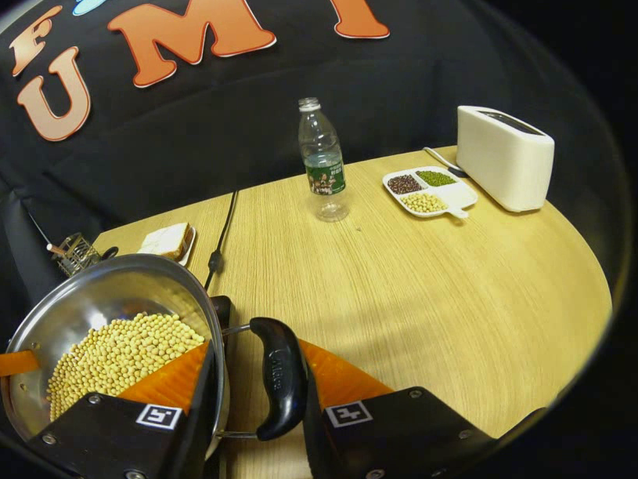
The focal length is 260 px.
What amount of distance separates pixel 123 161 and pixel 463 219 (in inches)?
30.76

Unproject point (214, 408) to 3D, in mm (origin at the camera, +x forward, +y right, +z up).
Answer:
(78, -38, -84)

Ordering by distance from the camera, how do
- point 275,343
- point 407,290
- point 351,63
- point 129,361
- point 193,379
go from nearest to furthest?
point 193,379 → point 275,343 → point 129,361 → point 407,290 → point 351,63

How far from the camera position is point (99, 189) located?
497 millimetres

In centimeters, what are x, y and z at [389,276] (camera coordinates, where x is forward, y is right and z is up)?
(32.1, 9.5, -5.4)

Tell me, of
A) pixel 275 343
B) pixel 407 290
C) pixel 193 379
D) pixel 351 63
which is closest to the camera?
pixel 193 379

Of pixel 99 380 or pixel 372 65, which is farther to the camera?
pixel 372 65

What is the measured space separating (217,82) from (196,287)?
21.34 inches

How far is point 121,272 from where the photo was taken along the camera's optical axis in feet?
0.613

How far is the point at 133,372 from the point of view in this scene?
0.486 feet

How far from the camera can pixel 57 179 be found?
410 millimetres

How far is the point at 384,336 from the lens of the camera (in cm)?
25.7

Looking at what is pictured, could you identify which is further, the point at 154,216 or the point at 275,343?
the point at 154,216

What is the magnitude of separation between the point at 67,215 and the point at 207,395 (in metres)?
0.872

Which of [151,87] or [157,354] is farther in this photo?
[151,87]

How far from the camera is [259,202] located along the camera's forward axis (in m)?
0.518

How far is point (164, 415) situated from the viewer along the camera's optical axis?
2.08 inches

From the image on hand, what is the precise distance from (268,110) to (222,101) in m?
0.111

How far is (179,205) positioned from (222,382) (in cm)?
66.2

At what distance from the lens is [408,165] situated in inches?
21.07

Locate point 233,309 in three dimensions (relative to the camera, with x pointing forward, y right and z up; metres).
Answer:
(0.311, -0.110, -0.108)

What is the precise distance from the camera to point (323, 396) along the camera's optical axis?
0.279 ft

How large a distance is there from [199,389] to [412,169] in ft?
1.743
